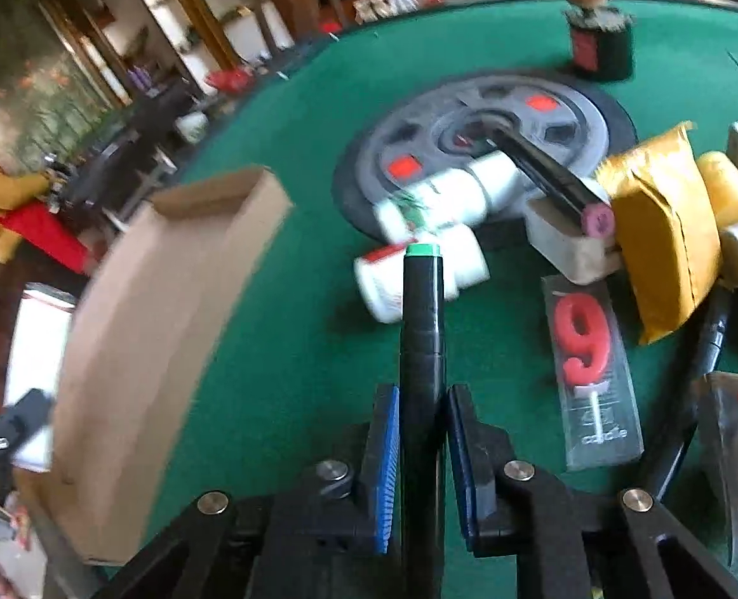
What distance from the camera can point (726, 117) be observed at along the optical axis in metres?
0.179

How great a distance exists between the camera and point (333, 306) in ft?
0.753

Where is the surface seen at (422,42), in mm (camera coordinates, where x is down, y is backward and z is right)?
(-343, -436, 62)

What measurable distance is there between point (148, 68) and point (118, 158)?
196.8cm

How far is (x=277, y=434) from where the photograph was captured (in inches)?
7.73

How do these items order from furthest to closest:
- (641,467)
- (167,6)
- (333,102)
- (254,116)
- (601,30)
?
(167,6)
(254,116)
(333,102)
(601,30)
(641,467)

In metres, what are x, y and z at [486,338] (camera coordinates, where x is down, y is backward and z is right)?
(0.019, -0.178, 0.055)

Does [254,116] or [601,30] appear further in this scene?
[254,116]

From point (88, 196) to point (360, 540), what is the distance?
175.9 centimetres

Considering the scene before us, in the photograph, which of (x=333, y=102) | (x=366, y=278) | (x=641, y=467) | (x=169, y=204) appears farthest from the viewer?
(x=333, y=102)

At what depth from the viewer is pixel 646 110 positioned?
0.216 m

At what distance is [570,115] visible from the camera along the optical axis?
0.787 feet

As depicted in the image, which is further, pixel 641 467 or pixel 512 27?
pixel 512 27

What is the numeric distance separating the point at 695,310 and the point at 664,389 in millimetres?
43

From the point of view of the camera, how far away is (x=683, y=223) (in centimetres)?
11.1

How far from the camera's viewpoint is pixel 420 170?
0.878 feet

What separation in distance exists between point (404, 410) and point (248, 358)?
0.500ft

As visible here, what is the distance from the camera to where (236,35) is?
2.277 m

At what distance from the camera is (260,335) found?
0.793 ft

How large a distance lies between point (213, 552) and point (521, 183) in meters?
0.214

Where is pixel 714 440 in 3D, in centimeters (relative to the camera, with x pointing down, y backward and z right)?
(4.9, -8.6, 11.4)

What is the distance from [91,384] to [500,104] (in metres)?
0.447

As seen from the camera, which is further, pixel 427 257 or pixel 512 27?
pixel 512 27
